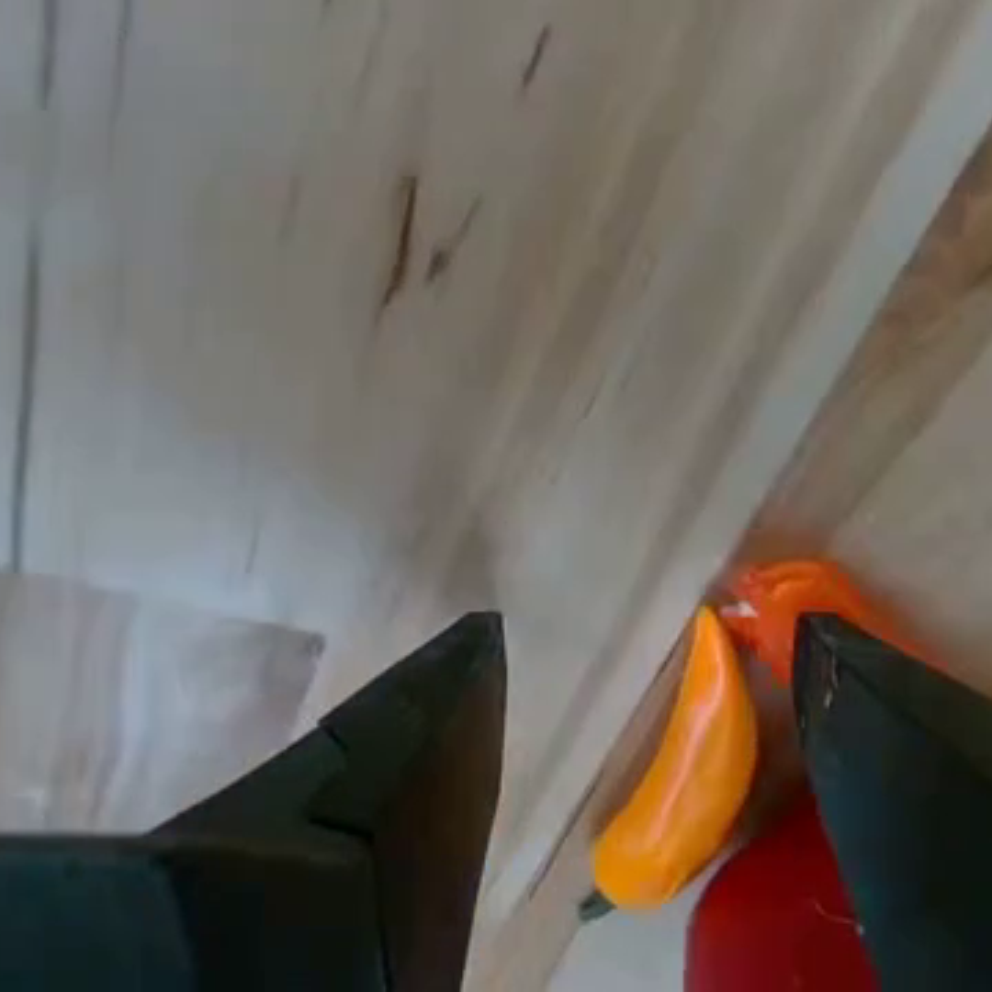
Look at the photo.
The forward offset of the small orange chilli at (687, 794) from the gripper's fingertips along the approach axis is 0.006 m.
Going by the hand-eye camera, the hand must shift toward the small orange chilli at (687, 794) down.
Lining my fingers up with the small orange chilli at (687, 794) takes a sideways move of 0.005 m right.
